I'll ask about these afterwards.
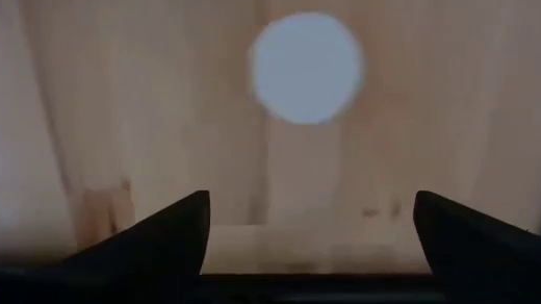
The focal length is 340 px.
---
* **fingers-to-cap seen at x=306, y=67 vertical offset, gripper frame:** up: 39 mm
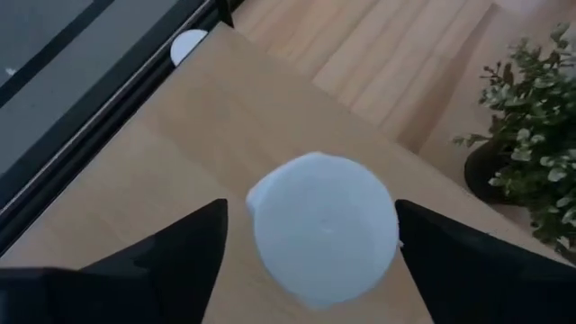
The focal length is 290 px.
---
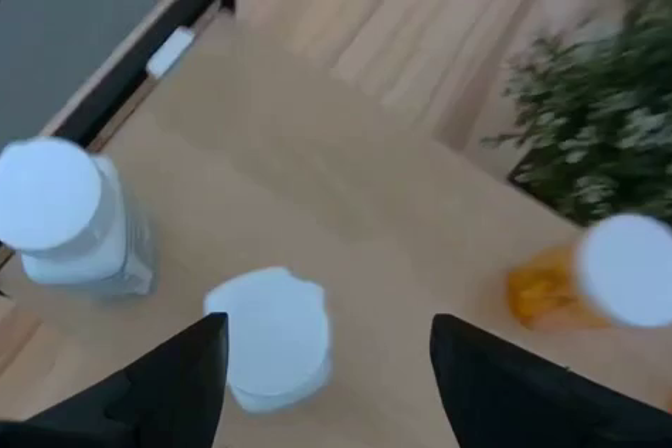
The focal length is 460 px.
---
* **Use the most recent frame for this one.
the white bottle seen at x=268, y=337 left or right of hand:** left
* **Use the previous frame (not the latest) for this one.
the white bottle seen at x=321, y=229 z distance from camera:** 86 mm
